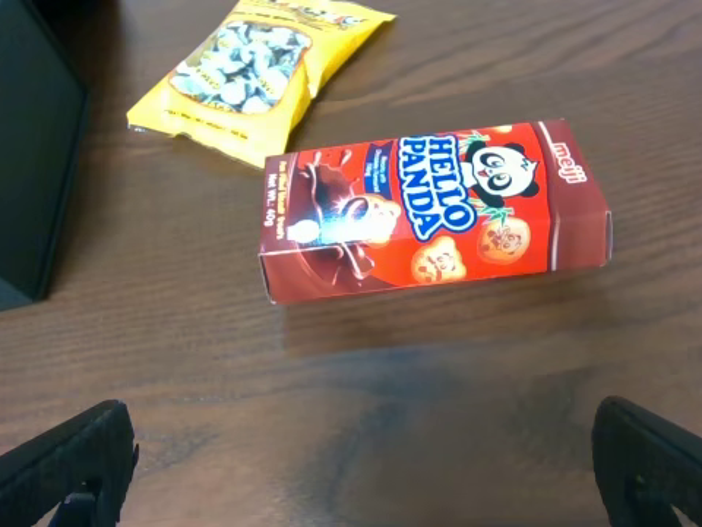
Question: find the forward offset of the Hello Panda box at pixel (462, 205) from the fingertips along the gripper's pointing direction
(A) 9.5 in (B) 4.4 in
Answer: B

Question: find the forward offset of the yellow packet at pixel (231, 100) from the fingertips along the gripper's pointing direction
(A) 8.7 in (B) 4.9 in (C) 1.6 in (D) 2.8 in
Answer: A

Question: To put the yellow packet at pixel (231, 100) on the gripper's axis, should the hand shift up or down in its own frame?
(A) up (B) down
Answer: A

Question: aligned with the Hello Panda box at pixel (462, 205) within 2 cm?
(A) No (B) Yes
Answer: A

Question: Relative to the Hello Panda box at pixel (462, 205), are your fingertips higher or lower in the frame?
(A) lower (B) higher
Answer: A

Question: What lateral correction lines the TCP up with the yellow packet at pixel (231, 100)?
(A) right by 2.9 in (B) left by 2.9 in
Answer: B

